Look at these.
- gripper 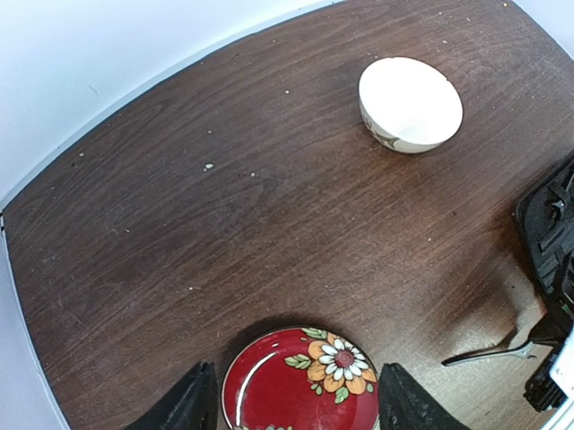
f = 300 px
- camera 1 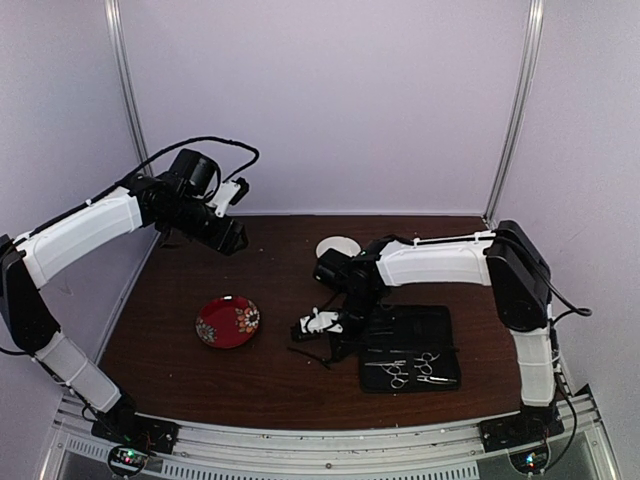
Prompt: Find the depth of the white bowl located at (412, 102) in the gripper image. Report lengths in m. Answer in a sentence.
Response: The distance from the camera to the white bowl located at (412, 102) in the gripper image is 0.29 m.

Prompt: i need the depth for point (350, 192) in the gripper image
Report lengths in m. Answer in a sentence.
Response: Point (350, 192) in the gripper image has a depth from the camera of 0.33 m.

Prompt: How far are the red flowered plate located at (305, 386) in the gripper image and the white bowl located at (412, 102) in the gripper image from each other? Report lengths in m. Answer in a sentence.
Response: The distance of the red flowered plate located at (305, 386) in the gripper image from the white bowl located at (412, 102) in the gripper image is about 0.31 m.

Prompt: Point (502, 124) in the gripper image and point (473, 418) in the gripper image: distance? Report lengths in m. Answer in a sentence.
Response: The distance of point (502, 124) in the gripper image from point (473, 418) in the gripper image is about 0.39 m.

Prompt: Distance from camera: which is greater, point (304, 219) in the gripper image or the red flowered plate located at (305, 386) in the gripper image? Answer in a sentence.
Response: Of point (304, 219) in the gripper image and the red flowered plate located at (305, 386) in the gripper image, the one farther from the camera is point (304, 219) in the gripper image.

